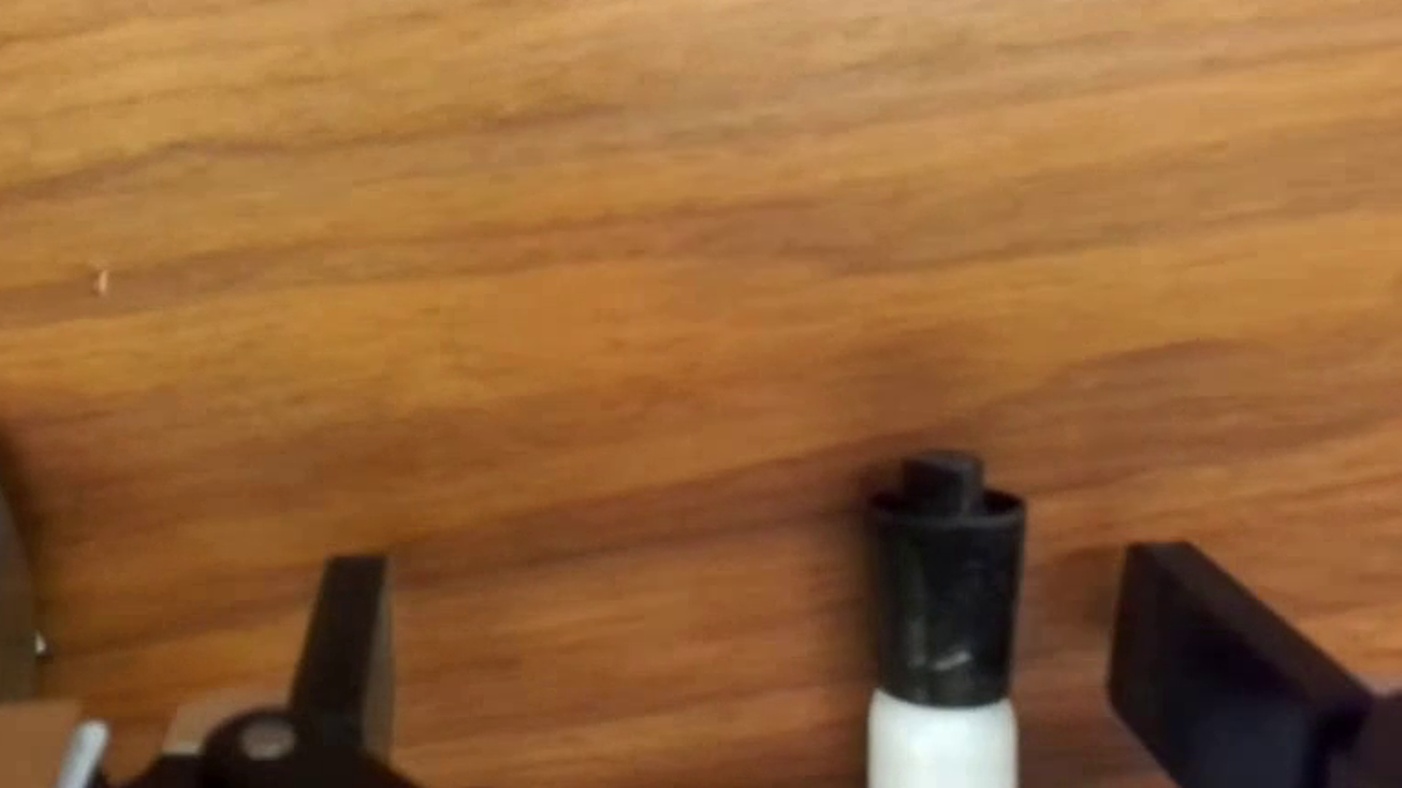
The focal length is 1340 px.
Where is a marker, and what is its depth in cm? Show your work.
Pixel: (944, 524)
Edges: (878, 673), (1010, 673)
Apparent span = 1010 − 878 = 132 px
Actual span ≈ 1.5 cm
Depth = focal length × actual span ÷ apparent span = 1340 × 1.5 ÷ 132 = 15.2 cm
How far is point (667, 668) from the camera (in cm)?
18.1
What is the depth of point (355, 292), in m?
0.175
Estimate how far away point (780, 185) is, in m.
0.168
